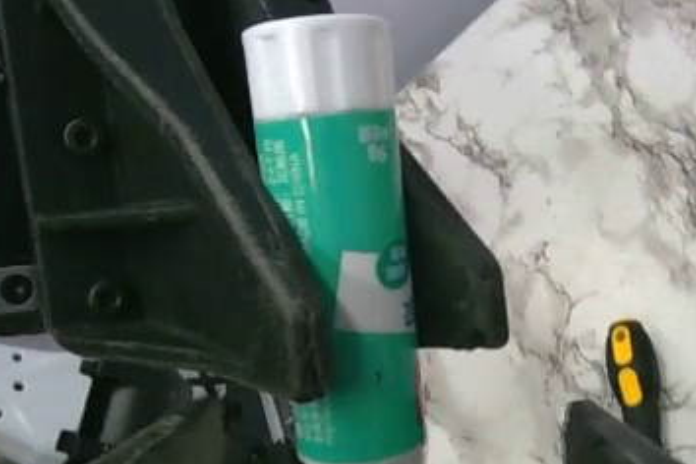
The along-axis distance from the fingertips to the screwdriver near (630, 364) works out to 155 millimeters.
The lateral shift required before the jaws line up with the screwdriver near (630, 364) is 114 millimeters right.
